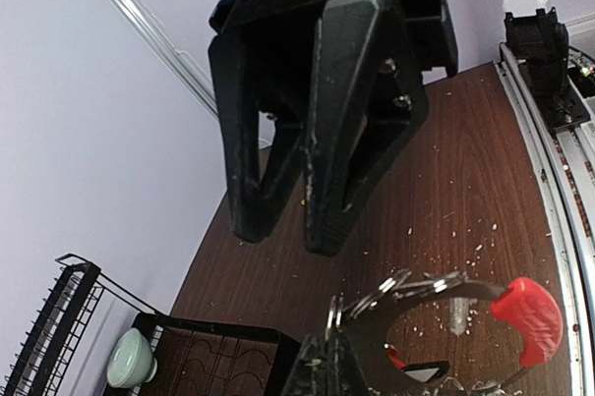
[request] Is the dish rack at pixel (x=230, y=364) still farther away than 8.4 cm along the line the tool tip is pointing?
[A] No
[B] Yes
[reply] [B] Yes
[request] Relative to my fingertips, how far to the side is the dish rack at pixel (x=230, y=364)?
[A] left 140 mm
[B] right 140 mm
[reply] [A] left 140 mm
